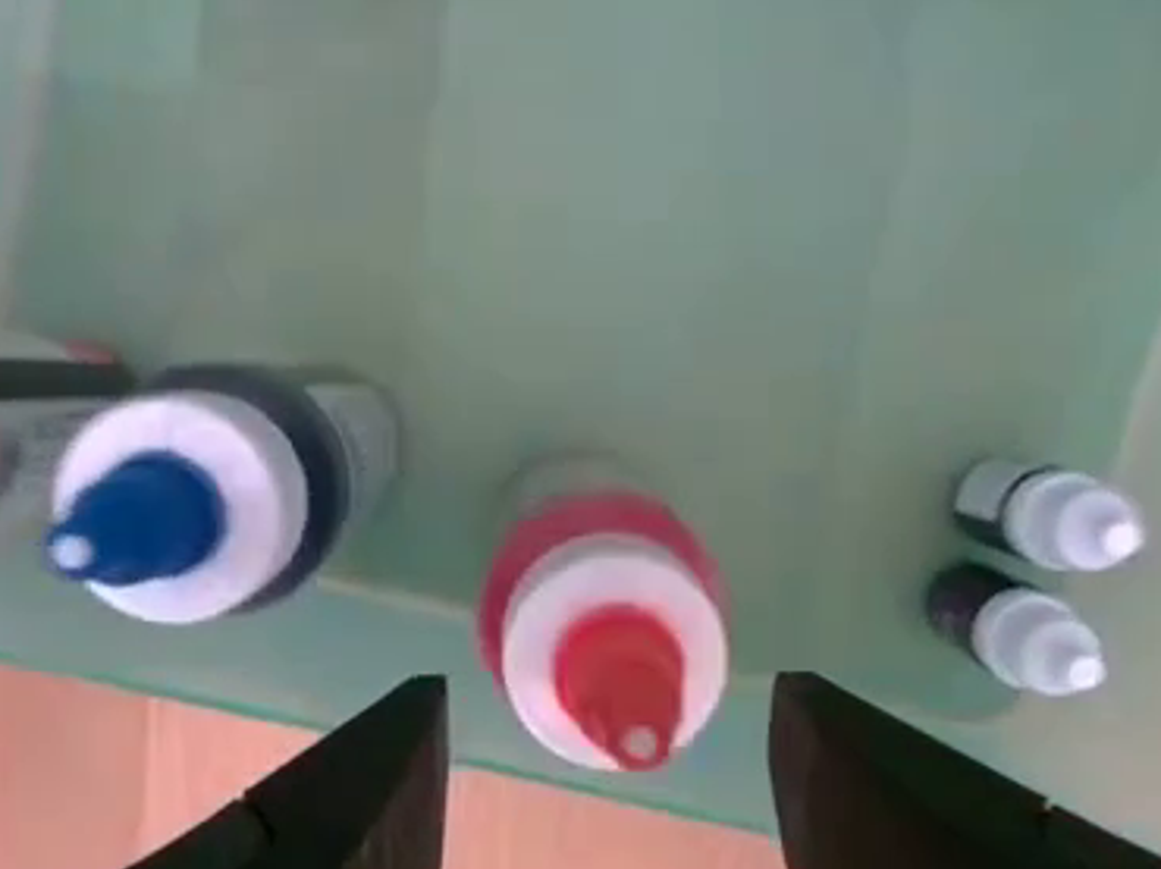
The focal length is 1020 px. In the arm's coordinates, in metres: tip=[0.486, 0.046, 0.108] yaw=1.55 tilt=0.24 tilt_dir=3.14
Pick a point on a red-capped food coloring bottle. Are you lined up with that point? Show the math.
Red-capped food coloring bottle: pixel (604, 635)
Spot straight below the gripper: (620, 719)
Error right in the picture ≈ -0.002 m
Error up in the picture ≈ 0.008 m
Picture right, in the arm's axes = (cos(yaw), sin(yaw)) = (cos(1.55), sin(1.55)) = (0.021, 1.000)
Picture up, in the arm's axes = (-sin(yaw), cos(yaw)) = (-1.000, 0.021)
Move = error right × picture right + error up × picture up = -0.002 × (0.021, 1.000) + 0.008 × (-1.000, 0.021) = (-0.008, -0.002) m
New position = tip + move = (0.486, 0.046) + (-0.008, -0.002) = (0.478, 0.044) m
Length of the move = √((-0.008)² + (-0.002)²) = 0.008 m
Lined up (within 0.02 m)? 0.008 < 0.02, so yes
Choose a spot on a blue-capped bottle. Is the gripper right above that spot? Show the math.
Blue-capped bottle: pixel (167, 512)
Spot straight below the gripper: (620, 719)
Error right in the picture ≈ -0.048 m
Error up in the picture ≈ 0.023 m
Picture right, in the arm's axes = (cos(yaw), sin(yaw)) = (cos(1.55), sin(1.55)) = (0.021, 1.000)
Picture up, in the arm's axes = (-sin(yaw), cos(yaw)) = (-1.000, 0.021)
Move = error right × picture right + error up × picture up = -0.048 × (0.021, 1.000) + 0.023 × (-1.000, 0.021) = (-0.024, -0.048) m
New position = tip + move = (0.486, 0.046) + (-0.024, -0.048) = (0.462, -0.002) m
Length of the move = √((-0.024)² + (-0.048)²) = 0.054 m
Lined up (within 0.02 m)? 0.054 ≥ 0.02, so no
